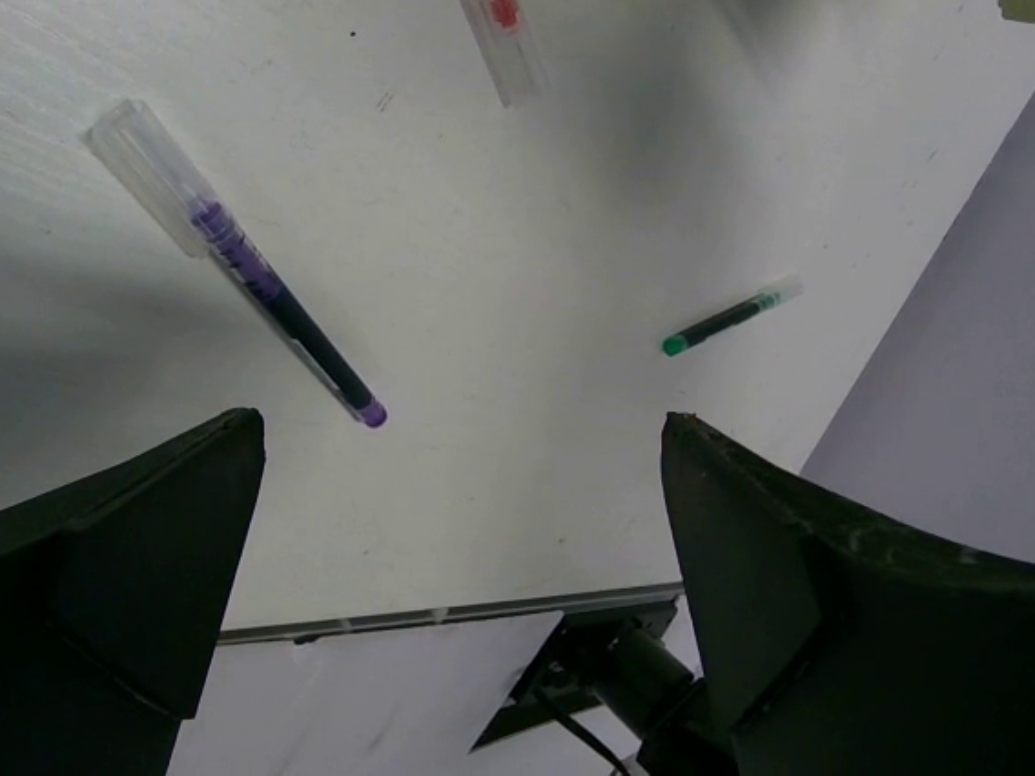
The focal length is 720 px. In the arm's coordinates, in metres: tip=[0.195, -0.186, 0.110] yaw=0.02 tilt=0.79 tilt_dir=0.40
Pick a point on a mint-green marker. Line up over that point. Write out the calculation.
Mint-green marker: at (786, 288)
Going straight down, the gripper lands at: (249, 270)
Offset right in the picture ≈ 0.362 m
Offset up in the picture ≈ -0.149 m
Picture right, in the arm's axes = (cos(yaw), sin(yaw)) = (cos(0.02), sin(0.02)) = (1.000, 0.020)
Picture up, in the arm's axes = (-sin(yaw), cos(yaw)) = (-0.020, 1.000)
Move = offset right × picture right + offset up × picture up = 0.362 × (1.000, 0.020) + (-0.149) × (-0.020, 1.000) = (0.365, -0.142) m
Goal = tip + move = (0.195, -0.186) + (0.365, -0.142) = (0.560, -0.328) m
Length of the move = √(0.365² + (-0.142)²) = 0.392 m
Lined up to begin with (within 0.02 m)? 0.392 ≥ 0.02, so no
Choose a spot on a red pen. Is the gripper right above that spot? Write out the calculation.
Red pen: at (491, 6)
Going straight down, the gripper lands at: (249, 270)
Offset right in the picture ≈ 0.092 m
Offset up in the picture ≈ 0.058 m
Picture right, in the arm's axes = (cos(yaw), sin(yaw)) = (cos(0.02), sin(0.02)) = (1.000, 0.020)
Picture up, in the arm's axes = (-sin(yaw), cos(yaw)) = (-0.020, 1.000)
Move = offset right × picture right + offset up × picture up = 0.092 × (1.000, 0.020) + 0.058 × (-0.020, 1.000) = (0.091, 0.060) m
Goal = tip + move = (0.195, -0.186) + (0.091, 0.060) = (0.286, -0.126) m
Length of the move = √(0.091² + 0.060²) = 0.109 m
Lined up (within 0.02 m)? 0.109 ≥ 0.02, so no
